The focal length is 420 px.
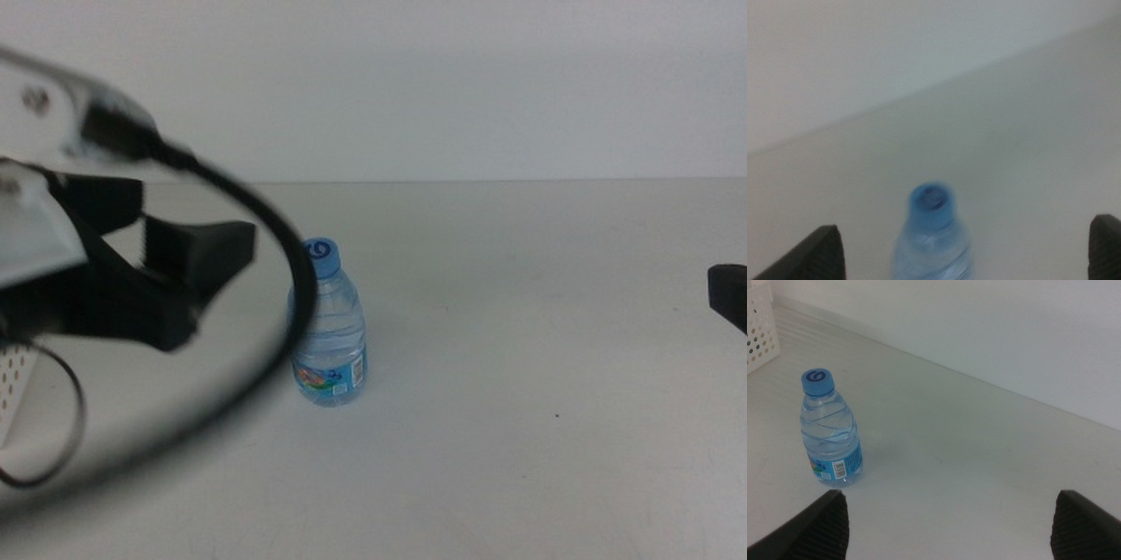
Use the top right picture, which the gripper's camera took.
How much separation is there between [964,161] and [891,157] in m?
0.094

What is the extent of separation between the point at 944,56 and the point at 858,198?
0.257m

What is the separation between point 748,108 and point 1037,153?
363mm

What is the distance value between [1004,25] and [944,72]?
12.0 cm

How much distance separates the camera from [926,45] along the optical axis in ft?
1.977

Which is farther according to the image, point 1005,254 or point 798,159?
point 798,159

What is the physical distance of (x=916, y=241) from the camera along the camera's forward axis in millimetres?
291

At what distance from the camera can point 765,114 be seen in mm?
541

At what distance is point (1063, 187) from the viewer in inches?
19.38

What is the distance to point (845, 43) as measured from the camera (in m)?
0.538

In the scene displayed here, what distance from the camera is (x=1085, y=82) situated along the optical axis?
25.40 inches

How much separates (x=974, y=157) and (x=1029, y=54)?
27.3 centimetres

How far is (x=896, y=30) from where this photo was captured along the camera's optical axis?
1.847 feet

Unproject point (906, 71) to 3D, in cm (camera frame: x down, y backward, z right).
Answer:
(-10.0, -61.3, -3.9)

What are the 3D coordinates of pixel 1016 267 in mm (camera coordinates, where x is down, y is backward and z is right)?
(129, -418, 83)

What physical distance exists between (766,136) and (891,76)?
0.184m

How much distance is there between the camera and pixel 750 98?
519mm

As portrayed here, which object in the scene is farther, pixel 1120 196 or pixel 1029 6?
pixel 1029 6

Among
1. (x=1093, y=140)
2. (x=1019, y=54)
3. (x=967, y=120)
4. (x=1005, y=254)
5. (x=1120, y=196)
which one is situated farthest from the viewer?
(x=1019, y=54)

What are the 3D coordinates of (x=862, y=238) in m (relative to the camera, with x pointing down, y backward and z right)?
(0.106, -0.456, -0.077)

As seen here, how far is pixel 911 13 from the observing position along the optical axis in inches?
21.99

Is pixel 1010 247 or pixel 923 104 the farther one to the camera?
pixel 923 104

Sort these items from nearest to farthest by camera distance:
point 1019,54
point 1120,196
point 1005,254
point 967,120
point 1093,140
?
point 1005,254
point 1120,196
point 1093,140
point 967,120
point 1019,54
